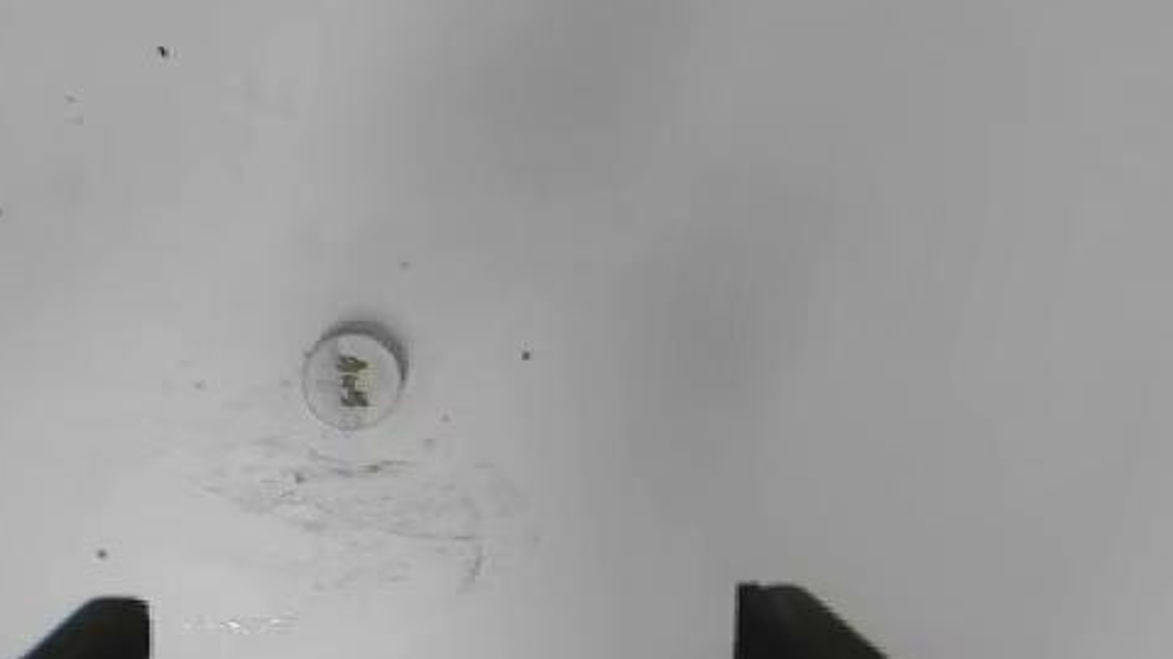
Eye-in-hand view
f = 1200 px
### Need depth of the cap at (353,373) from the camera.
Around 360 mm

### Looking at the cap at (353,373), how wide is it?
Around 31 mm

